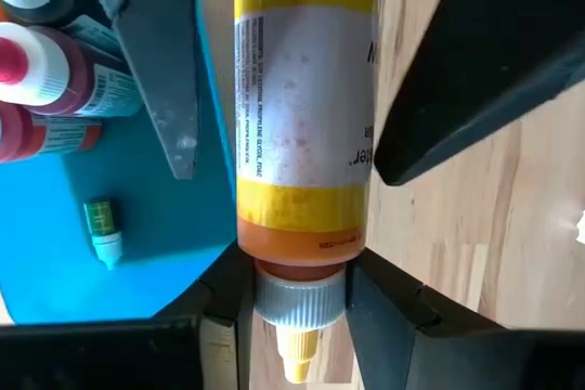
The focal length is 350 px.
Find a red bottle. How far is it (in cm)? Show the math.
Location: (42, 72)
Opposite edges: (25, 105), (53, 29)
Size in the image = √((53 - 25)² + (105 - 29)²) = 81 px
Physical size ≈ 3.1 cm
Distance = focal length × physical size / size in the image = 350 × 3.1 / 81 = 13.4 cm
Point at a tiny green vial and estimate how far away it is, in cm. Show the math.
Location: (103, 229)
Opposite edges: (95, 198), (114, 266)
Size in the image = √((114 - 95)² + (266 - 198)²) = 71 px
Physical size ≈ 4.6 cm
Distance = focal length × physical size / size in the image = 350 × 4.6 / 71 = 22.7 cm
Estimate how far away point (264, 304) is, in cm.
8.9
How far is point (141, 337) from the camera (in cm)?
3.4
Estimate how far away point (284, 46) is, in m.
0.072
